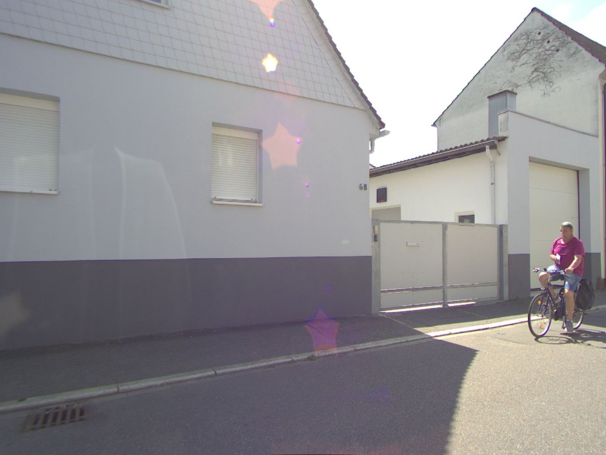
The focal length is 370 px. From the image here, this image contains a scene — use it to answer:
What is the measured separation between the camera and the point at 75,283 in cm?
525

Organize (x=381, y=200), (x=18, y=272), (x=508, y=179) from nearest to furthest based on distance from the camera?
(x=18, y=272) → (x=508, y=179) → (x=381, y=200)

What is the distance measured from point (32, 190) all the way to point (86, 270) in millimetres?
1215

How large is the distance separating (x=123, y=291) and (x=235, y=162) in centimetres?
266

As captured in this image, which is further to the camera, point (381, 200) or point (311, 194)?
point (381, 200)

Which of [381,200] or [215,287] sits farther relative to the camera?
[381,200]

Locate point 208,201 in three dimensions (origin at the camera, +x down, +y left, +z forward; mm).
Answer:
(-401, 1526, 6097)

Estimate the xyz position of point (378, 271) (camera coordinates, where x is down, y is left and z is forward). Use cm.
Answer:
(88, -160, 777)

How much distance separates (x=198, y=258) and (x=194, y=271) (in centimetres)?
21

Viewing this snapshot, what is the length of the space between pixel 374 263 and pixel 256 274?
2.58m

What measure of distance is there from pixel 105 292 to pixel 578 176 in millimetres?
13673

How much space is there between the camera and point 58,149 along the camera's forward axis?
522cm

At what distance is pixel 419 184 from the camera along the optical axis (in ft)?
40.0

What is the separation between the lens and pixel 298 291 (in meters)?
6.82

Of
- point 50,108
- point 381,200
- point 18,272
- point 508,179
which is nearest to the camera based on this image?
point 18,272

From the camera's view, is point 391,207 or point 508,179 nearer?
point 508,179

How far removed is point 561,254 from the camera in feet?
21.3

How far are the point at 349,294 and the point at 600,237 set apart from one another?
1030 cm

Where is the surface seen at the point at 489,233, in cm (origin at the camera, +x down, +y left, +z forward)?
(15, -481, 939)

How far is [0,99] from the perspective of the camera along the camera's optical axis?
16.9 feet

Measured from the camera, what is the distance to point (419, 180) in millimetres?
12193

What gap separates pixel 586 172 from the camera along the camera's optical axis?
460 inches

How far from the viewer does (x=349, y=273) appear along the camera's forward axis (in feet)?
24.0
